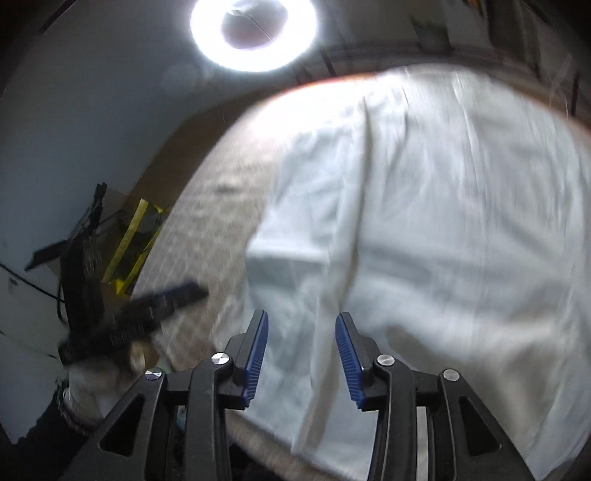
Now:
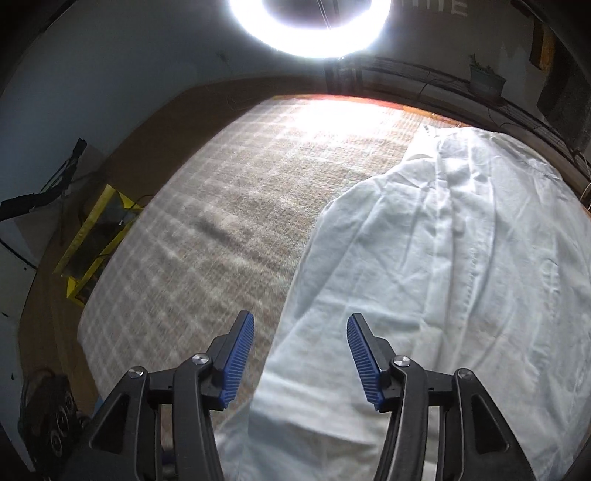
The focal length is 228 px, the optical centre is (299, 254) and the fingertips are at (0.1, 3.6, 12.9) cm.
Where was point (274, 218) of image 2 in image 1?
[261, 169]
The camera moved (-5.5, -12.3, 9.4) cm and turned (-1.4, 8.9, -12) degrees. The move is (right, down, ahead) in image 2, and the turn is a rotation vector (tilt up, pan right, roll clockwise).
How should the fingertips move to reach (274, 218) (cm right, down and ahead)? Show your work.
Same point in image 1: (261, 169)
Lens distortion: too large to triangulate
Depth by eye ≈ 23.6 cm
Right of the camera = (x - centre x) * depth / focal length = (274 - 299) * 23.6 / 228 = -2.6 cm
Down from the camera = (y - centre y) * depth / focal length = (218 - 254) * 23.6 / 228 = -3.7 cm
From the fingertips = (right, down, depth) - fingertips = (-2.6, -3.7, 23.6) - (0.1, 3.6, 12.9) = (-2.7, -7.3, 10.7) cm
Between the fingers? no
